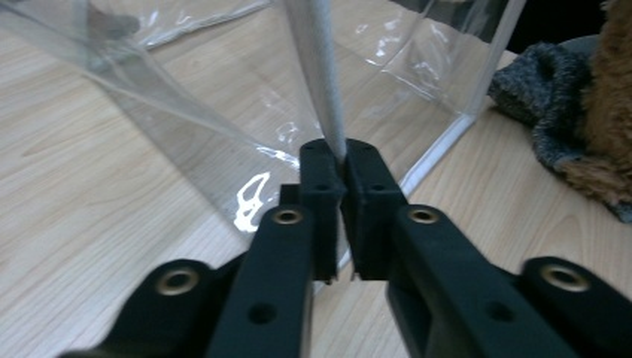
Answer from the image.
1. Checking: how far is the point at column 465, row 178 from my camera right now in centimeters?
around 22.5 centimetres
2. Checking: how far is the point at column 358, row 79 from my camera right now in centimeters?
around 28.3 centimetres
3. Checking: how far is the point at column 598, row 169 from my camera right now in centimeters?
around 21.0 centimetres
